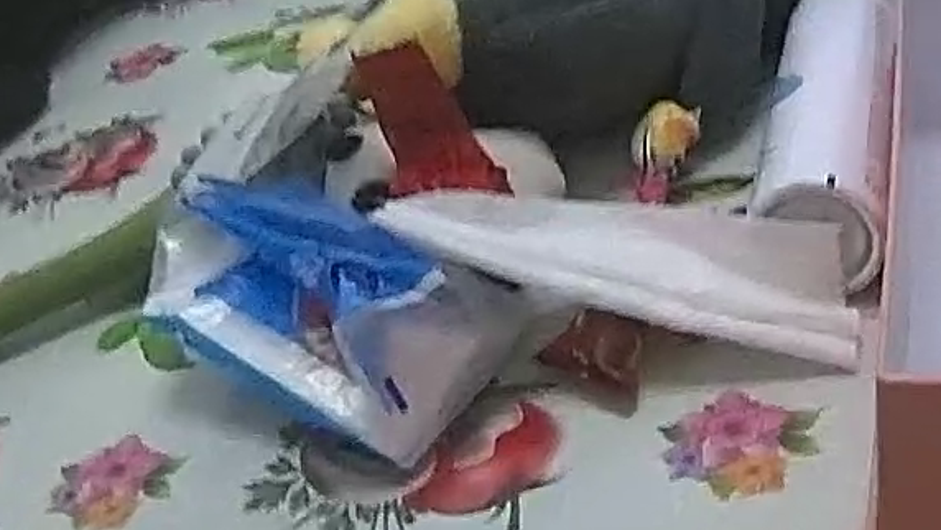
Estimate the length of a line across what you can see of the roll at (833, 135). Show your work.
Actual size ~ 5.4 cm
Opposite edges: (767, 131), (890, 139)
Size in the image = sqrt((890 - 767)**2 + (139 - 131)**2) = 123 px
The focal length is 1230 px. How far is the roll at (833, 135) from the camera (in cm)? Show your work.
Distance from the camera = focal length * actual size / size in the image = 1230 * 5.4 / 123 = 54.0 cm
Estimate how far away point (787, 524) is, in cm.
41.0
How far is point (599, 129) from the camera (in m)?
0.587
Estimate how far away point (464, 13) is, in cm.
52.8
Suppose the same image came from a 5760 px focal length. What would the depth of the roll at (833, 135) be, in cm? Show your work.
Distance from the camera = focal length * actual size / size in the image = 5760 * 5.4 / 123 = 252.9 cm
